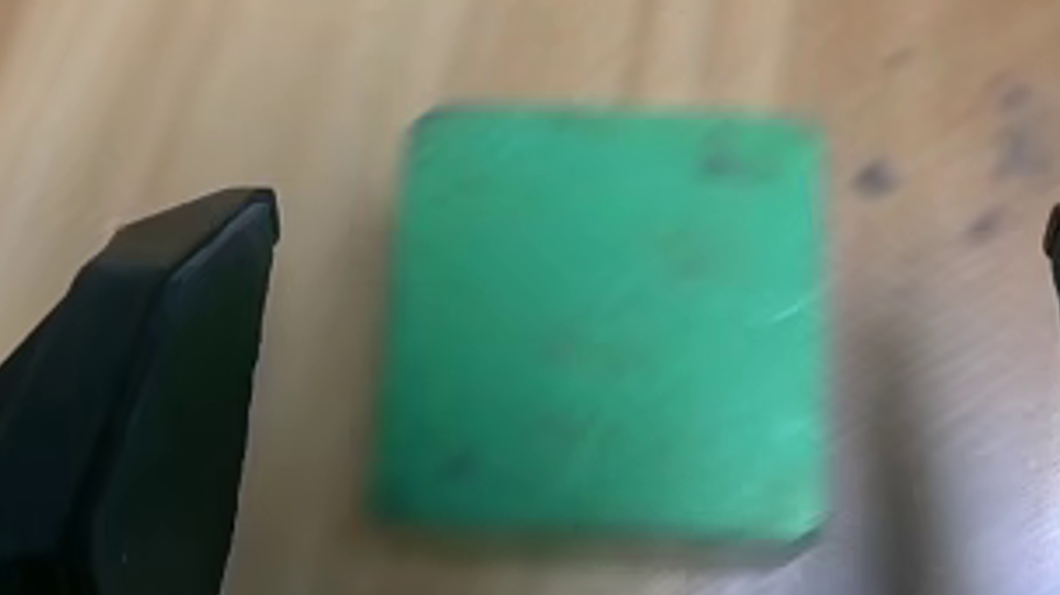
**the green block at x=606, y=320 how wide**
About 39 mm

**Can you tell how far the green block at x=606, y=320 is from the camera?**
About 122 mm

